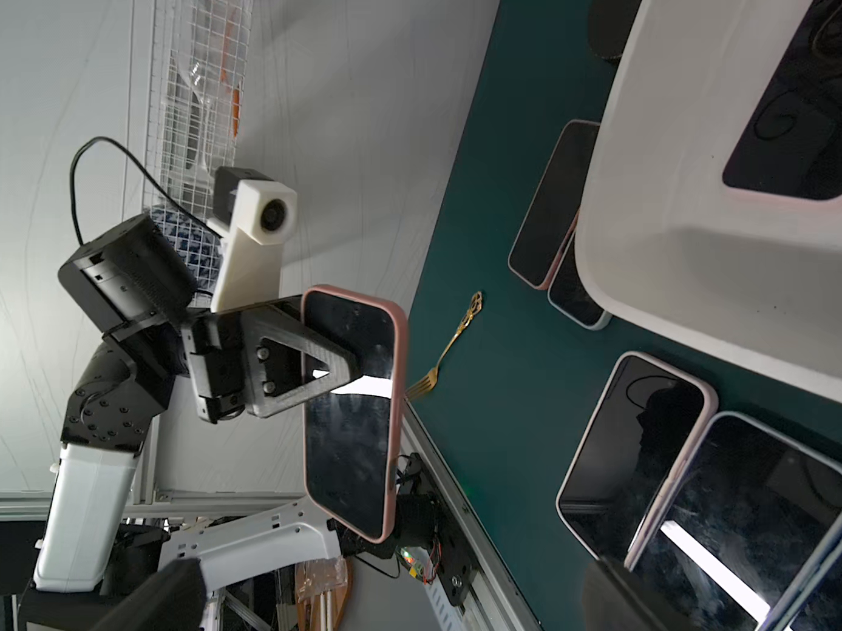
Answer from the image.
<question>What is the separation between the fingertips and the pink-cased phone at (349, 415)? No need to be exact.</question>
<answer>Roughly 14cm.</answer>
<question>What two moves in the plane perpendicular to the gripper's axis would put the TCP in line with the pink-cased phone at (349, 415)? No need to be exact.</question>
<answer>2cm left, 5cm down.</answer>
